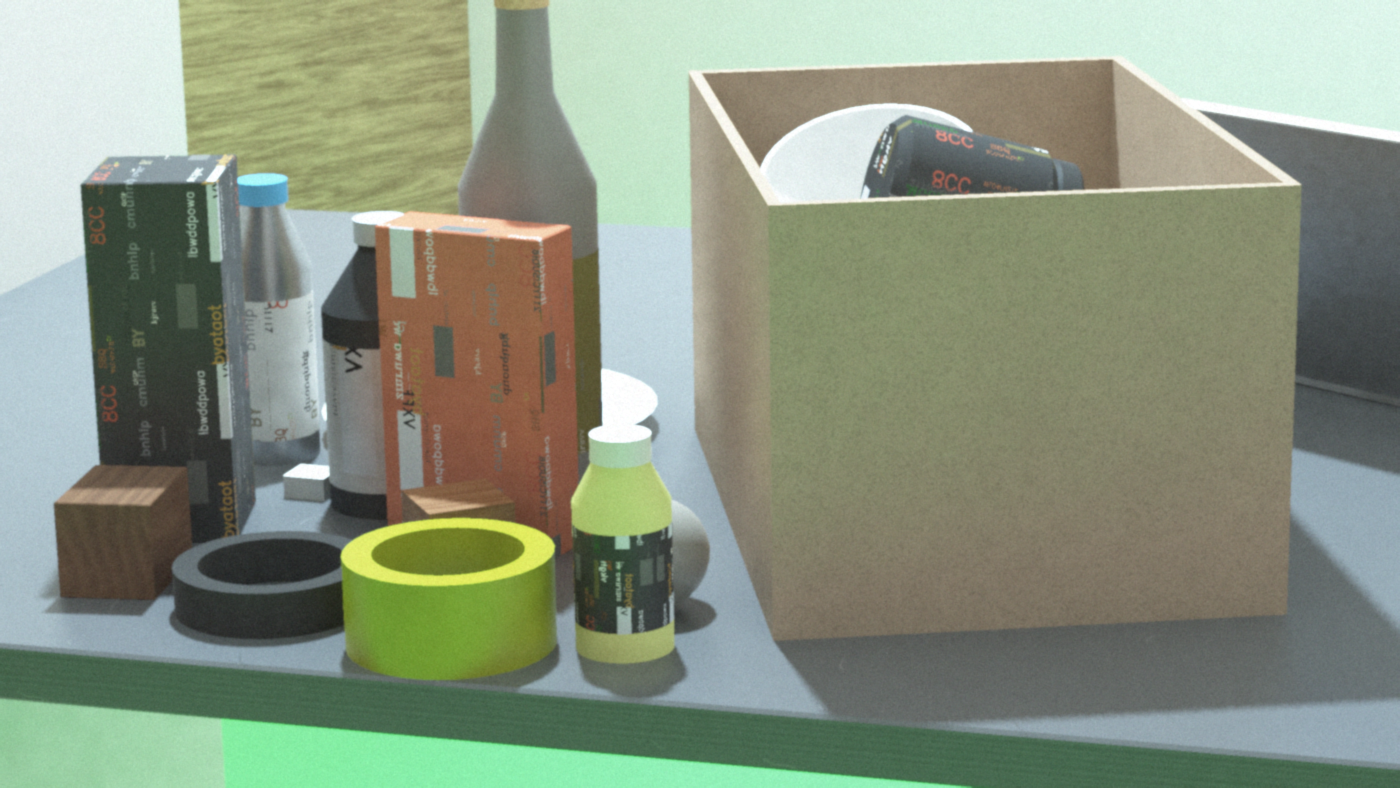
Point (x=589, y=420) — depth?
1. 2 feet
2. 6 feet
3. 4 feet
4. 9 feet
2

How far is point (x=29, y=23) from where the picture was taken?
1. 8 feet
2. 16 feet
1

Could you estimate how far point (x=452, y=361) is from the camera?
1. 49 feet
2. 11 feet
3. 24 feet
4. 6 feet
4

Where along the depth axis is the box at (x=480, y=362), counting from the camera?
1. 6 feet
2. 2 feet
3. 9 feet
4. 4 feet
1

Between point (x=619, y=760) and the bottle at (x=622, y=551), which is further from where the shot was taken?
1. point (x=619, y=760)
2. the bottle at (x=622, y=551)
1

How far apart are the bottle at (x=622, y=551) and point (x=29, y=23) in real space, point to point?
1. 3 feet
2. 2 feet
1

Give me the depth of the block at (x=122, y=531).
1. 5 feet
2. 8 feet
1

Camera distance of point (x=543, y=464)?
1. 6 feet
2. 4 feet
1

